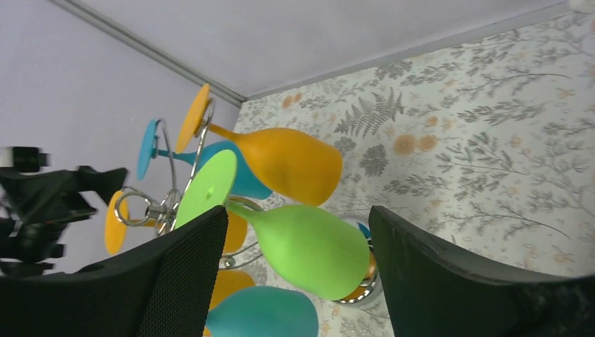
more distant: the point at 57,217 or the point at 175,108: The point at 175,108.
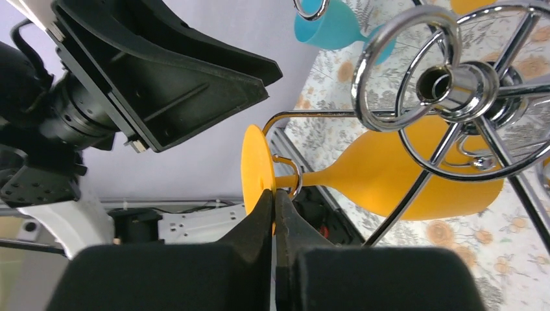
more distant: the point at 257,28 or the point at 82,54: The point at 257,28.
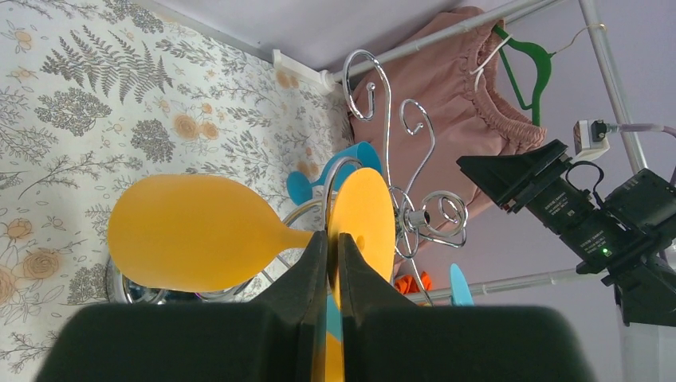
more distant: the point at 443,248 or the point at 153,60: The point at 443,248.
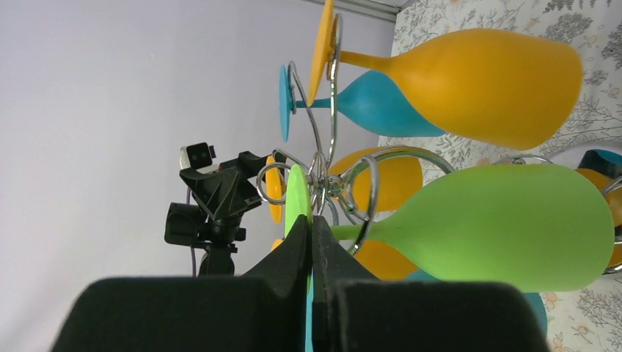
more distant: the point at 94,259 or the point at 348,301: The point at 94,259.
